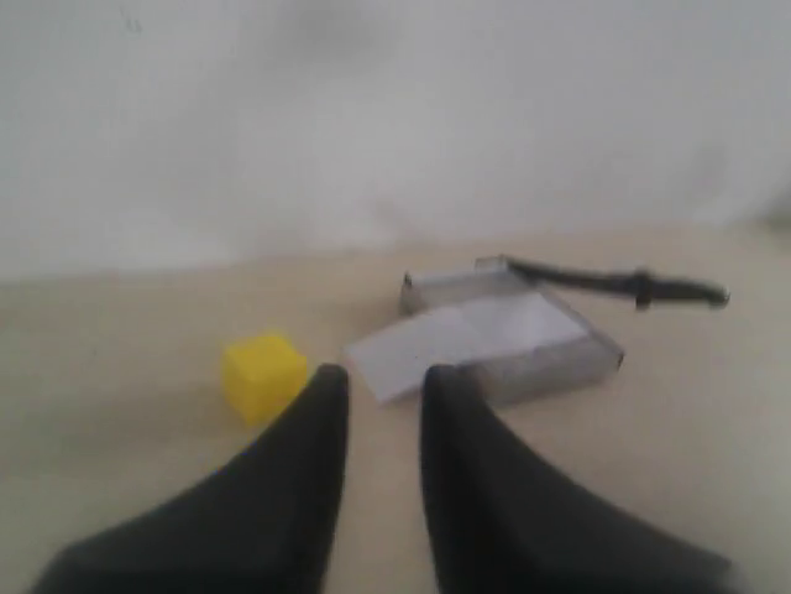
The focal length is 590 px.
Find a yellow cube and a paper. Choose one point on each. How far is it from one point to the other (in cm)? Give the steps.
Yellow cube: pixel (265, 371), depth ≈ 56.1 cm
Paper: pixel (485, 328), depth ≈ 71.7 cm
Difference in the image plane ≈ 23.5 cm
Depth difference = 71.7 - 56.1 = 15.6 cm
Straight-line distance = √(difference in the image plane² + depth difference²) = √(23.5² + 15.6²) = 28.2 cm
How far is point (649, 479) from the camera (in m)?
0.59
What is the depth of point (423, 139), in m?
0.86
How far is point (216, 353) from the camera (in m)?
0.67
